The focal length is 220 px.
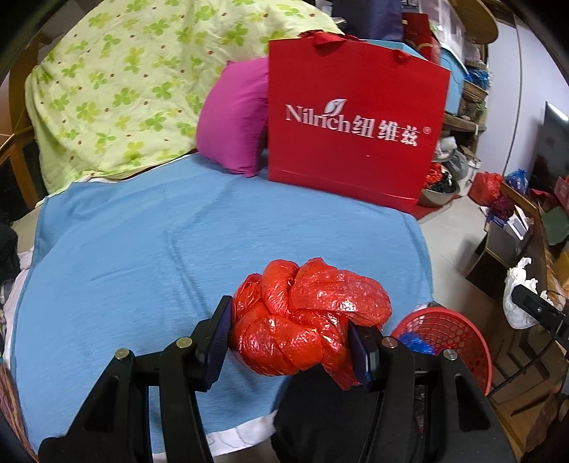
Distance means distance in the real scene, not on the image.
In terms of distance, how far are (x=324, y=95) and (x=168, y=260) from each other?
379 mm

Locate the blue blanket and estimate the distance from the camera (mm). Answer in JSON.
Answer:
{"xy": [160, 256], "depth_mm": 325}

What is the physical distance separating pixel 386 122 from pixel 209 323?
38.6 centimetres

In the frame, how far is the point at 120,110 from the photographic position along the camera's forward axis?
629 millimetres

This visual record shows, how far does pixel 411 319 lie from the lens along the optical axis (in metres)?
0.317

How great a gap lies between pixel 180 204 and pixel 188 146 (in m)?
0.523

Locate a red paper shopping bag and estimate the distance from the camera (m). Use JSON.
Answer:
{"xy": [356, 125], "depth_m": 0.323}

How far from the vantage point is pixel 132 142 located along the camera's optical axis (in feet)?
2.241

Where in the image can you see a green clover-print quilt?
(117, 82)

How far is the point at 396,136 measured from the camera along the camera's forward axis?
1.039 ft

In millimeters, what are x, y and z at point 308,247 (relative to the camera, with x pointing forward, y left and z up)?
(345, -38, -3)

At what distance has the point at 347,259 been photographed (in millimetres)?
329

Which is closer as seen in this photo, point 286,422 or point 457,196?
point 286,422

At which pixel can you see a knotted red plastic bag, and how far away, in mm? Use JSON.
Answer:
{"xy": [309, 317], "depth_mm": 89}

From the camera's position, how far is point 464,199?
4.408 ft

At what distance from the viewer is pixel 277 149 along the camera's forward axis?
43.7 centimetres

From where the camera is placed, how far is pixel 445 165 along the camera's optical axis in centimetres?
108.4

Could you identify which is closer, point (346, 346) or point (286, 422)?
point (346, 346)

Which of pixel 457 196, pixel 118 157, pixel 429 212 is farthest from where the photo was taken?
pixel 457 196

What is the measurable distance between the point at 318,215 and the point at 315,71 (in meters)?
0.268

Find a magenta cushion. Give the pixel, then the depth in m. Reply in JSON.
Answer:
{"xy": [235, 118], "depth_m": 0.466}

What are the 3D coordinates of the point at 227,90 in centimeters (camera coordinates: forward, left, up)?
(48.4, 15.6, 43.1)
